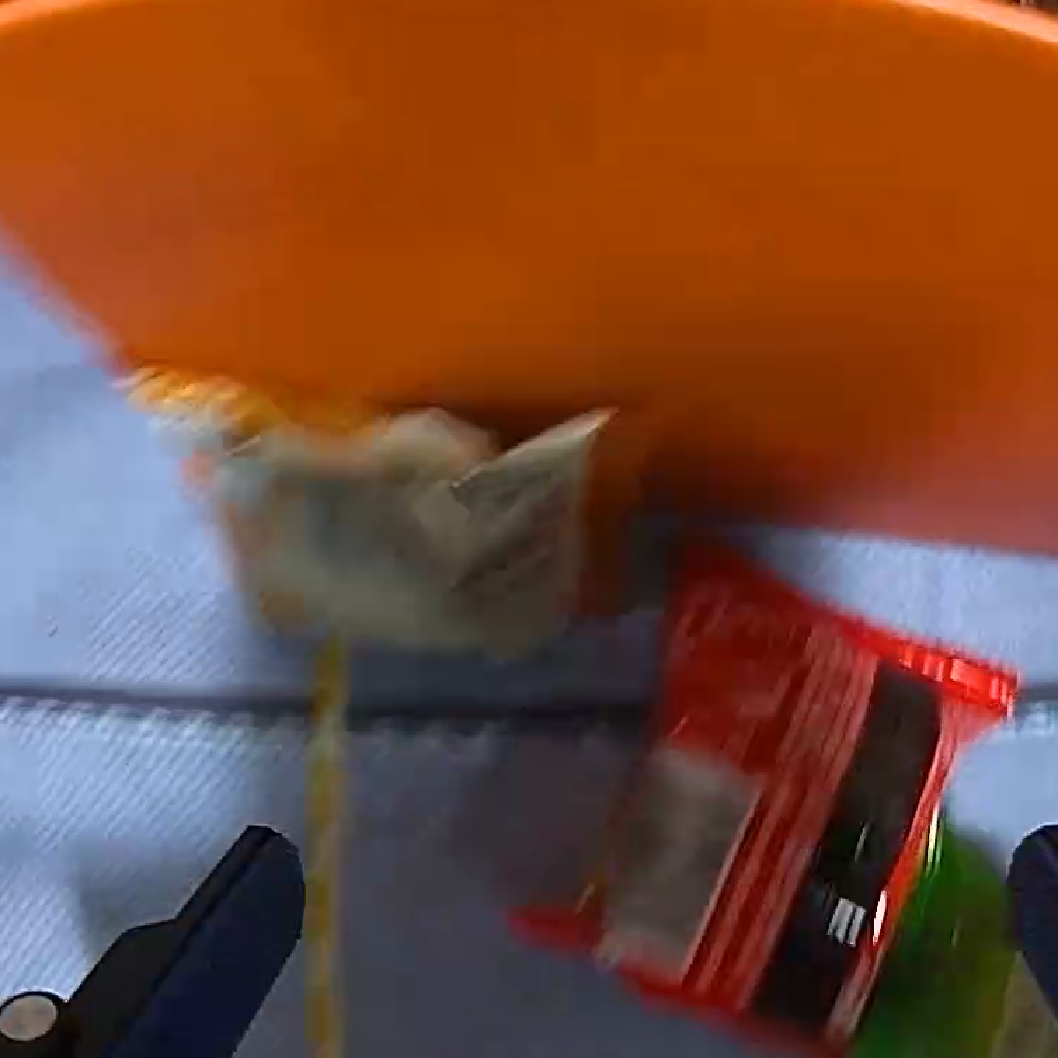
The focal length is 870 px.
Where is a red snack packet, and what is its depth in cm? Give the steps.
Pixel: (776, 814)
Opposite edges: (675, 1002), (856, 619)
Apparent size = sqrt((856 - 675)^2 + (1002 - 619)^2) = 424 px
True size: about 6.5 cm
Depth = focal length * true size / apparent size = 870 * 6.5 / 424 = 13.3 cm
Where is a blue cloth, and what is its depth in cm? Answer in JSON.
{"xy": [44, 713], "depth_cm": 13.8}
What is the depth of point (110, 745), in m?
0.138
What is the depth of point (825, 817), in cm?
12.2
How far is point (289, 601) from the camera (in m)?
0.132
